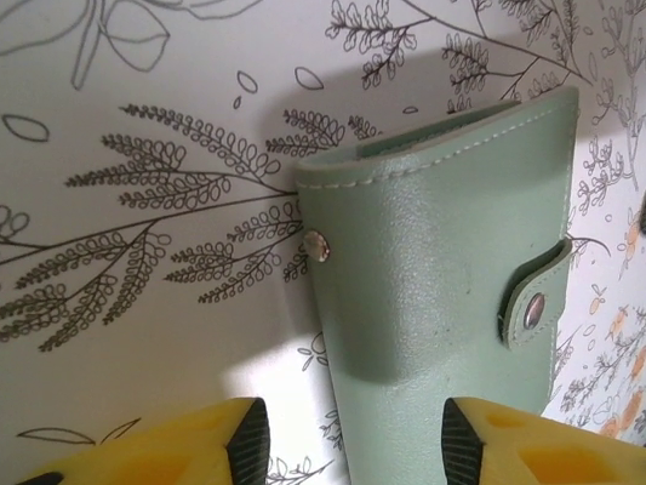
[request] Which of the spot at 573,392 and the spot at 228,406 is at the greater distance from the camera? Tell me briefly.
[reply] the spot at 573,392
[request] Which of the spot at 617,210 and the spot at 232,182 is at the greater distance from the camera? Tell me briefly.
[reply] the spot at 617,210
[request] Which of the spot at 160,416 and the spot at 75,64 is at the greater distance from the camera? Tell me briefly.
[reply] the spot at 160,416
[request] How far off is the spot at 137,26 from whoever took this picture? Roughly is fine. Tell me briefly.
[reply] 7cm or so.
